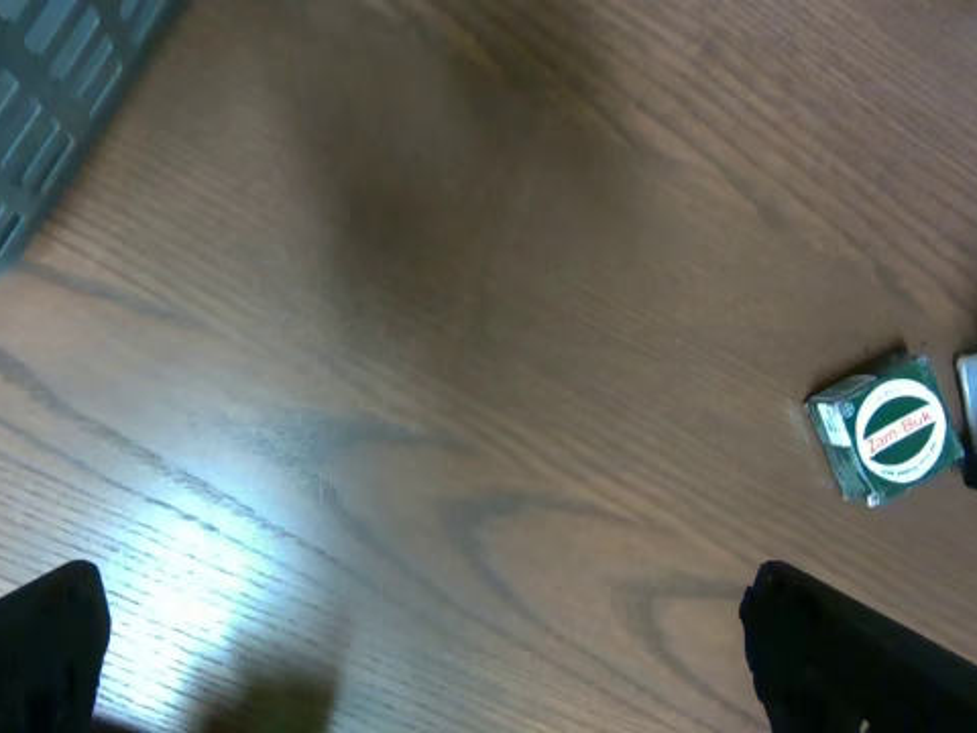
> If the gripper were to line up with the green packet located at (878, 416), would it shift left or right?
From what I can see, right.
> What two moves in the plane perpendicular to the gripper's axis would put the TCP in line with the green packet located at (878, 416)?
Move the gripper 24.5 centimetres to the right and 10.5 centimetres down.
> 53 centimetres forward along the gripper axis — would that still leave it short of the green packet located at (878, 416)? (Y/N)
N
